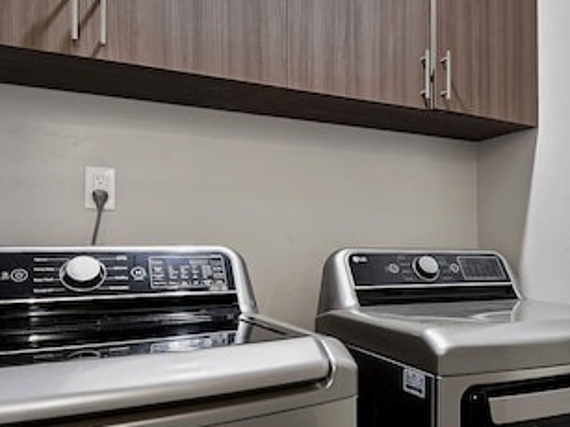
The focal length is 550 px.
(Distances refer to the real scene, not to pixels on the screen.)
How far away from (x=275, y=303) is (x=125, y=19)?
83 centimetres

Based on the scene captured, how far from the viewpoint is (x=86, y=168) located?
1.54 meters

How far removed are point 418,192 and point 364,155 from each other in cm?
24

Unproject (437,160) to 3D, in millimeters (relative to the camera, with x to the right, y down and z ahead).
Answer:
(542, -187, 1886)

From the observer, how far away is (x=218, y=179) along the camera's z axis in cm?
164

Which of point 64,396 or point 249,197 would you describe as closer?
point 64,396

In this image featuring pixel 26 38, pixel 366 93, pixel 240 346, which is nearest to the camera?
pixel 240 346

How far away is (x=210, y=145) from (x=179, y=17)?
1.35ft

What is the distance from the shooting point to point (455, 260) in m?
1.63

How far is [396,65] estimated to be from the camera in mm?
1480

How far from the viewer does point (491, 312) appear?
1.29 meters

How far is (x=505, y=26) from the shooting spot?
162 centimetres

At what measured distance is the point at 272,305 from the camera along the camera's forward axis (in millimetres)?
1658

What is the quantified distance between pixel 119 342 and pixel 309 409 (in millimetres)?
358

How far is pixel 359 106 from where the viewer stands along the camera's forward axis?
5.02 feet

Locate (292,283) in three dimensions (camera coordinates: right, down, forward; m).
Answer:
(0.03, 0.21, 1.68)

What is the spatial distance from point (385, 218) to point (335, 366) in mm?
994

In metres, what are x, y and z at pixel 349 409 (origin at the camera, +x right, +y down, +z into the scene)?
(0.11, 0.32, 0.87)

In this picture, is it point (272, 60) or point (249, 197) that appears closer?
point (272, 60)

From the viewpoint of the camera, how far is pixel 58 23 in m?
1.23

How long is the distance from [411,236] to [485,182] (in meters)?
0.36

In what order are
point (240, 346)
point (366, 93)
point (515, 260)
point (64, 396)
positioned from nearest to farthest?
point (64, 396)
point (240, 346)
point (366, 93)
point (515, 260)

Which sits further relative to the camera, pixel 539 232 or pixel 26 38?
pixel 539 232
